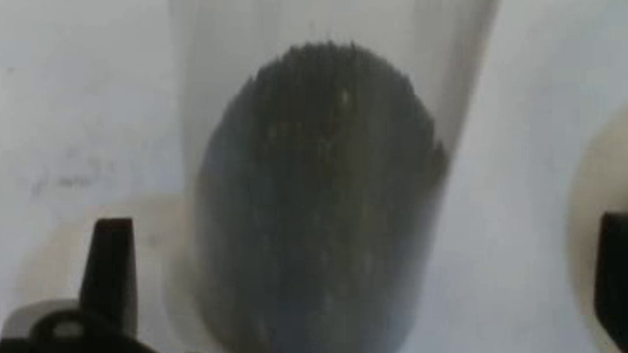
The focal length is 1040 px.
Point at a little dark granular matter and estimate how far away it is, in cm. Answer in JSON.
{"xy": [322, 171], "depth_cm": 21.5}
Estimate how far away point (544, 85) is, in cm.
34.2
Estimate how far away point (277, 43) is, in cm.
19.1
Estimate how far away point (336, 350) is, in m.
0.27
